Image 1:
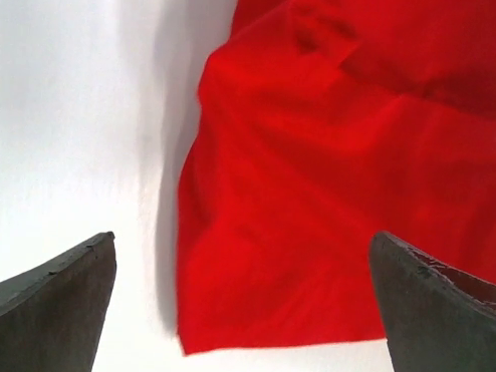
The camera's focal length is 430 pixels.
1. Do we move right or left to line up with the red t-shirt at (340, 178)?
Right.
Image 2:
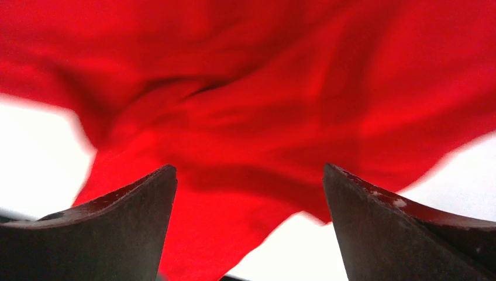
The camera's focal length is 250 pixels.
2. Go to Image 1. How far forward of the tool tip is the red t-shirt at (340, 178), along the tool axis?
8.8 cm.
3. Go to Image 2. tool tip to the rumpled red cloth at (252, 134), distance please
4.2 cm.
